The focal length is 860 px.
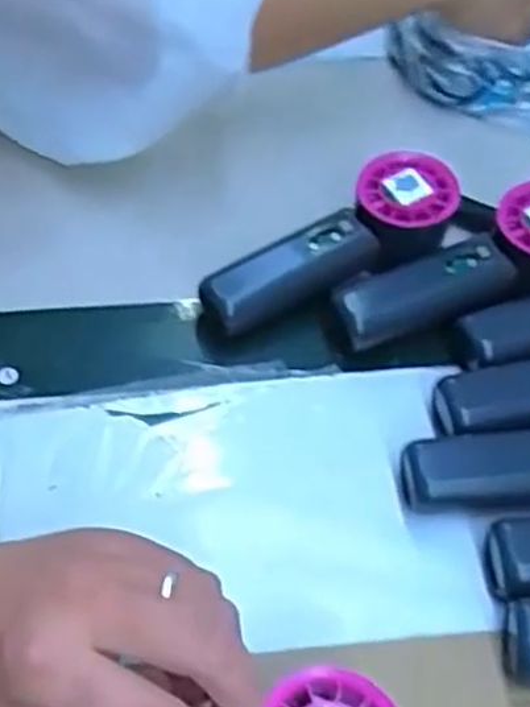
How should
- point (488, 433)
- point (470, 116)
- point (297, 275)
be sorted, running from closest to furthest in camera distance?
point (488, 433), point (297, 275), point (470, 116)

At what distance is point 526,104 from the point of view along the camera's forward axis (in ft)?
1.995

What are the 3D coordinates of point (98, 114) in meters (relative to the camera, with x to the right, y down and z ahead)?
(-0.098, -0.140, 0.495)

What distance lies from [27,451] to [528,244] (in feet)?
0.959

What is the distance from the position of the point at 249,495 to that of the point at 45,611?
17.1cm

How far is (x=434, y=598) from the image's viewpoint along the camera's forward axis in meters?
0.411

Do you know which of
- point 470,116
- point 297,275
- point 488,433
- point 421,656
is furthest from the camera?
point 470,116

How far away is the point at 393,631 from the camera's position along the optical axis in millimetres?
400

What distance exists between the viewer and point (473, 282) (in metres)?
0.490

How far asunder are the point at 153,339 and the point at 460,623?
0.217 meters

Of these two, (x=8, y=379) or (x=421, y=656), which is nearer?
(x=421, y=656)

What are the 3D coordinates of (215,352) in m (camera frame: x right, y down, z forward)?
(-0.028, 0.000, 0.477)

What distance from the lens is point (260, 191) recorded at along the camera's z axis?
0.607 m

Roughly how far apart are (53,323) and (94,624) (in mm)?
242

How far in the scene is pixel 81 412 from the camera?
0.450 metres

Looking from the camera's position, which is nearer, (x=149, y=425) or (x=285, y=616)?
(x=285, y=616)

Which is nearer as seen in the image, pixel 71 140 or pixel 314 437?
pixel 314 437

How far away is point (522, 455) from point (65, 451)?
22.7cm

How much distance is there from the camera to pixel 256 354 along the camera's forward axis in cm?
48.0

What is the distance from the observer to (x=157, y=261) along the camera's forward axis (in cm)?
59.6

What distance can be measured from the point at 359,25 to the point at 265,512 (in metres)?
0.317

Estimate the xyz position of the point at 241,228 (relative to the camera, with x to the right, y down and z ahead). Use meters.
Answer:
(-0.017, -0.088, 0.607)

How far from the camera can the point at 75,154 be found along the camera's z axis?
518 mm
